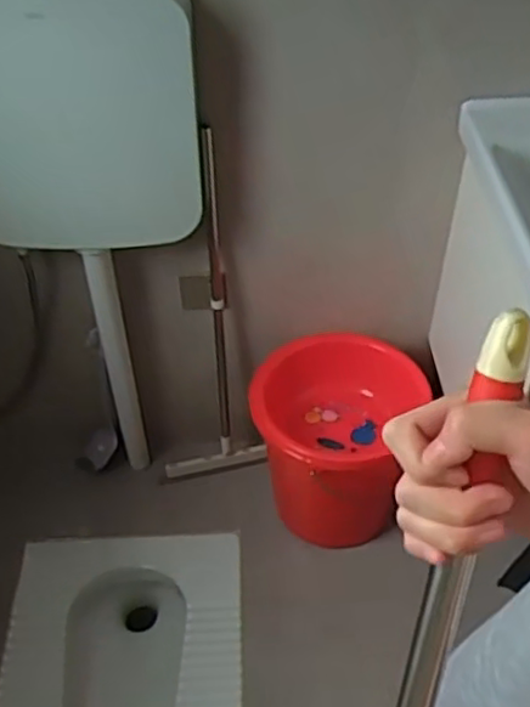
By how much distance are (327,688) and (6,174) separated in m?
1.125

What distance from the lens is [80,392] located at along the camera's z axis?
1632mm

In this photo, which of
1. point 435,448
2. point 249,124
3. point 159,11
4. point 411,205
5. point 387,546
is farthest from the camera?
point 387,546

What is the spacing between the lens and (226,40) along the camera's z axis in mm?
1138

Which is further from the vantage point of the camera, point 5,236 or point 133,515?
point 133,515

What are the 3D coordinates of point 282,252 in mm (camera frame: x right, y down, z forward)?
(34, -190, 1438)

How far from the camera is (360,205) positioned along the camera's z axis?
1389 mm

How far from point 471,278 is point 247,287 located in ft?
1.437

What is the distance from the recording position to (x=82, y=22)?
1.038 meters

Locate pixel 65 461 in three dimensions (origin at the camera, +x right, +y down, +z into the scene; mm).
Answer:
(-441, 238, 1679)

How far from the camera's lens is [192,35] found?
1.122m

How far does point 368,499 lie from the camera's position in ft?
4.408

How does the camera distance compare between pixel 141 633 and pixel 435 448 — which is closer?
pixel 435 448

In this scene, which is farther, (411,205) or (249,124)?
(411,205)

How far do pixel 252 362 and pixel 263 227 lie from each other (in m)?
0.311

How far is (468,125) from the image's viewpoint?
1182 millimetres

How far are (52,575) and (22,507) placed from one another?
0.185 m

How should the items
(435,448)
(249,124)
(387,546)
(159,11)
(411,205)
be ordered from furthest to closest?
(387,546), (411,205), (249,124), (159,11), (435,448)

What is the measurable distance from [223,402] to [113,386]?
23.4 cm

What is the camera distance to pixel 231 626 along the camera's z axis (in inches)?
60.02

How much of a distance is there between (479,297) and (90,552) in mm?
953

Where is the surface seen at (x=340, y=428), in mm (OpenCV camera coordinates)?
(155, 152, 1534)

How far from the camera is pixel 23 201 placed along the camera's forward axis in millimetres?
1240
